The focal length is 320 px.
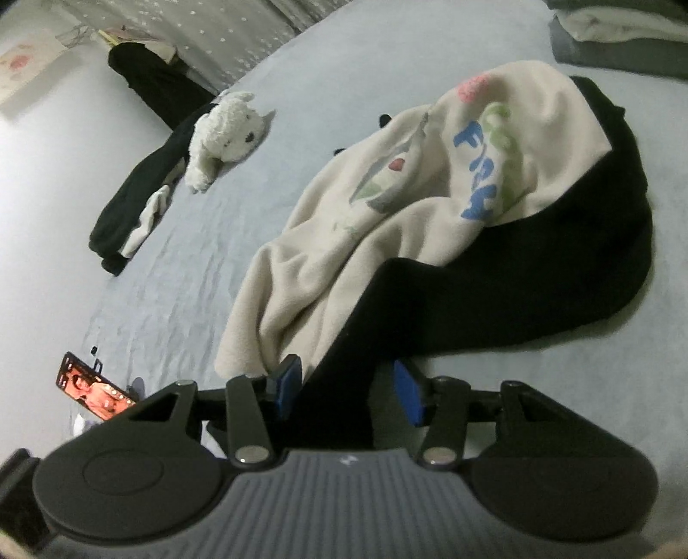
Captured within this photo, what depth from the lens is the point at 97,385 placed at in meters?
0.358

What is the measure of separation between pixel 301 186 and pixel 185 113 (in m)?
2.417

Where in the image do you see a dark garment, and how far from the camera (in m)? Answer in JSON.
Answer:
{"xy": [128, 198], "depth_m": 0.829}

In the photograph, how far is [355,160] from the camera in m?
0.275

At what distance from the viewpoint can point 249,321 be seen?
204mm

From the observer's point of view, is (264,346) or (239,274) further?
(239,274)

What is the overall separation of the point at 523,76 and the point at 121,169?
239.5 centimetres

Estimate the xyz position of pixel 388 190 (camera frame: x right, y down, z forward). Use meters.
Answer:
(0.027, -0.064, 0.207)

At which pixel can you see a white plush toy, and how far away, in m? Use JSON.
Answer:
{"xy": [227, 133], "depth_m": 0.536}

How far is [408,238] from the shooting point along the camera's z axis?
0.658ft

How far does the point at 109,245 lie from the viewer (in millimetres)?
816

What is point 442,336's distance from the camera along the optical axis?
0.580 feet

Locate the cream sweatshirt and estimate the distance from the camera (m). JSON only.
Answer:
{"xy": [412, 181], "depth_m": 0.208}

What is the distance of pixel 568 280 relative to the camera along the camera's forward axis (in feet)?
0.477

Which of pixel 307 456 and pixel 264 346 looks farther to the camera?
pixel 264 346

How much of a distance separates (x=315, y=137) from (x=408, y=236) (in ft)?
0.987

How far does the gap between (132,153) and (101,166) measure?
28.5 centimetres

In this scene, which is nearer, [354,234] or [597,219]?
[597,219]

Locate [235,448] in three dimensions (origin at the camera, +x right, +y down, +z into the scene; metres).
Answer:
(-0.024, 0.035, 0.060)

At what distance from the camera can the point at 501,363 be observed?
0.163 m

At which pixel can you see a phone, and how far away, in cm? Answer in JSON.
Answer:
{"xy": [92, 391], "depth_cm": 34.8}
